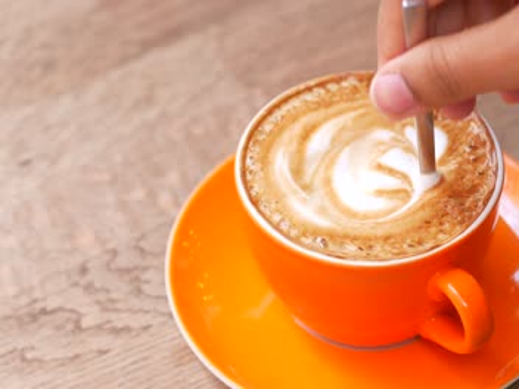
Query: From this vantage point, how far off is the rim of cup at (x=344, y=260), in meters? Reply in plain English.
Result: Looks like 0.391 m.
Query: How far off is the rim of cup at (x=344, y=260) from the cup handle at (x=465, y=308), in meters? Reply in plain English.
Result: ~0.045 m
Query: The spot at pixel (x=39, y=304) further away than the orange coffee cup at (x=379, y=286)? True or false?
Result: True
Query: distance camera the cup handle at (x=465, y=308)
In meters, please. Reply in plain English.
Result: 0.389 m, roughly.
